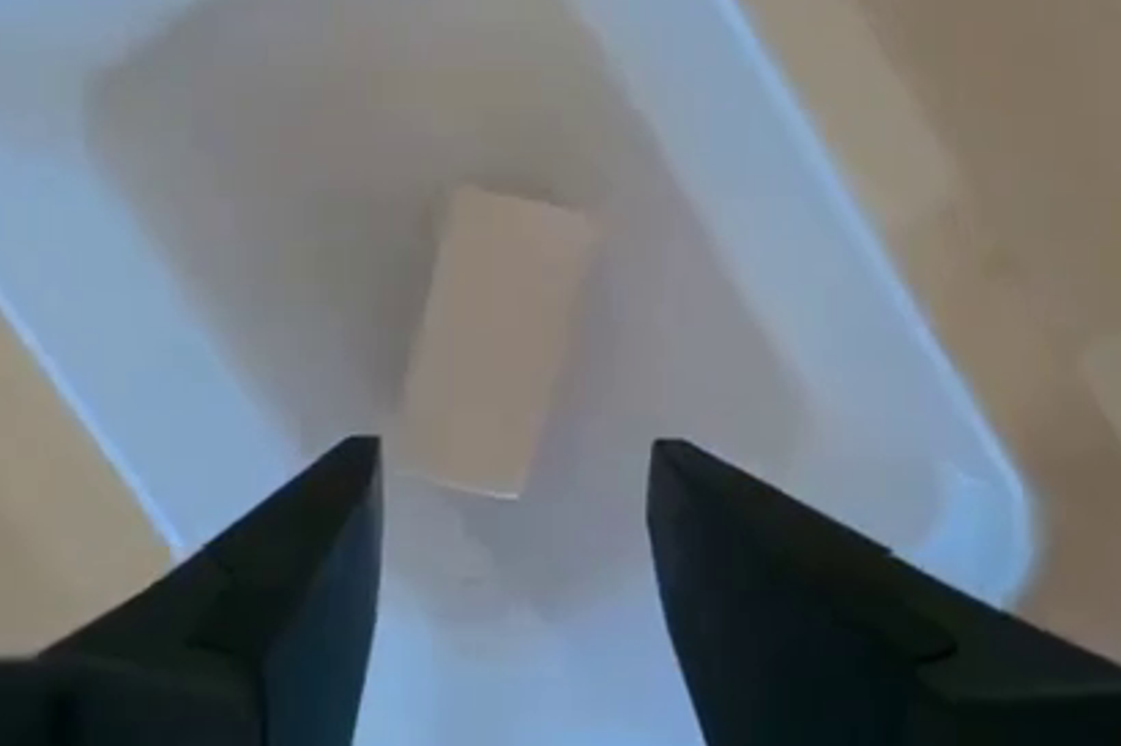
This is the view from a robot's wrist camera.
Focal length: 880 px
Q1. Can you tell whether the tan block is broader than 3 inches? Return a boolean.
A1. false

Q2. Need depth of the tan block from the camera. (in inches) No need to be exact. Number only.
A2. 7

